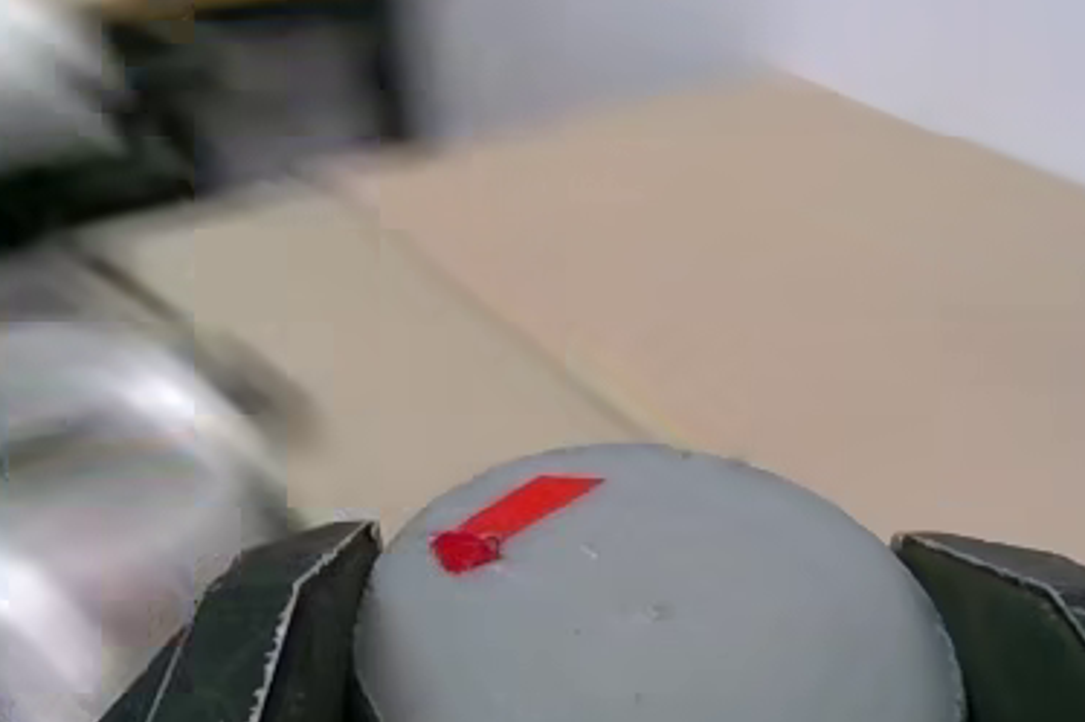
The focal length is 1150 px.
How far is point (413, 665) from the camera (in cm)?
8.6
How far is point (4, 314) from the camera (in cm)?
15.6
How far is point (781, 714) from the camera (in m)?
0.082
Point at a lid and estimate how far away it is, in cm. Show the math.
Pixel: (654, 697)
Opposite edges: (355, 707), (964, 707)
Apparent size = 964 - 355 = 609 px
Physical size ≈ 4.5 cm
Distance = focal length × physical size / apparent size = 1150 × 4.5 / 609 = 8.5 cm
